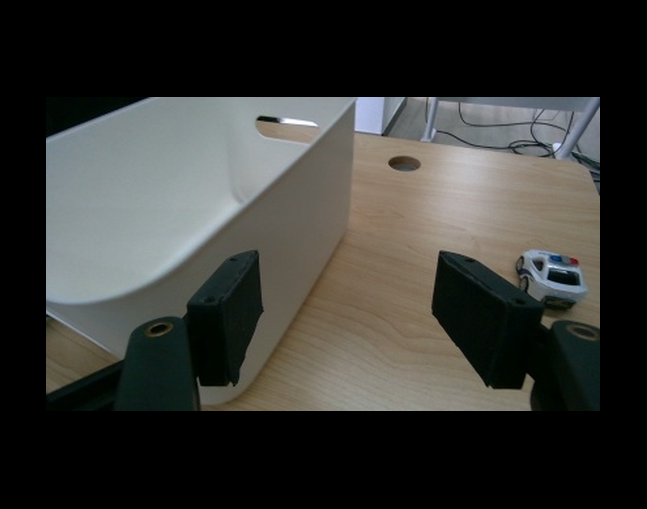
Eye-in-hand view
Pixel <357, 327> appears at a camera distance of 24.9 centimetres.
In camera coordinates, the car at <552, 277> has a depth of 24.1 centimetres.
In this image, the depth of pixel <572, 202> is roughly 35.6 centimetres.
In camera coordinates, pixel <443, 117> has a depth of 208.2 centimetres.
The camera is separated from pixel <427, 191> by 38.8 centimetres.
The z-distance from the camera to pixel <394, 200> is 37.6 centimetres.
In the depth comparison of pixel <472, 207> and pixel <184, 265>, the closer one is pixel <184, 265>.
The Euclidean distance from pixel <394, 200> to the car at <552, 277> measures 19.1 centimetres.
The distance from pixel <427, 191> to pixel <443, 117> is 207.5 centimetres.
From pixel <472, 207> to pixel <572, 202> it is 12.7 centimetres.
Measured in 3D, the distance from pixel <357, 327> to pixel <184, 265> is 17.5 centimetres.
